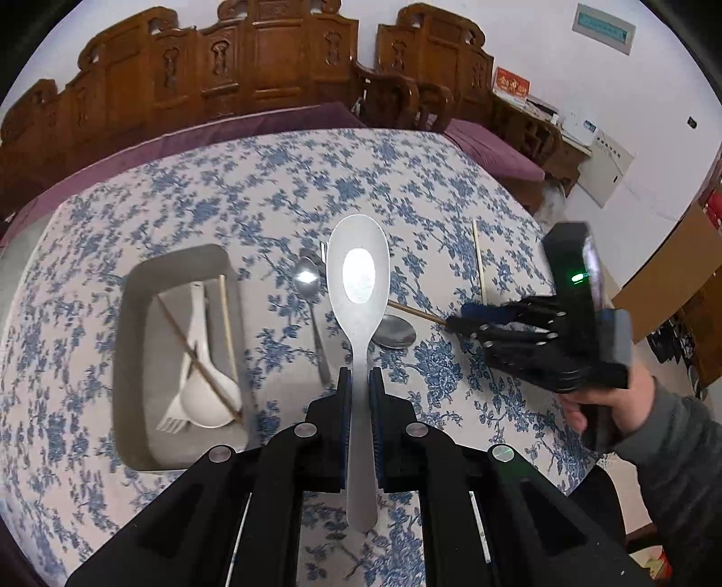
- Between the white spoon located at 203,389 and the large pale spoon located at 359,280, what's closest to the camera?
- the large pale spoon
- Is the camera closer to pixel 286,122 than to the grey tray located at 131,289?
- no
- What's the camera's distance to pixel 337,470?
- about 6.9 cm
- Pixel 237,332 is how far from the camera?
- about 25.5 cm
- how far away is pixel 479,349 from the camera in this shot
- about 28.7 cm
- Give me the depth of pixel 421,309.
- about 30.6 cm
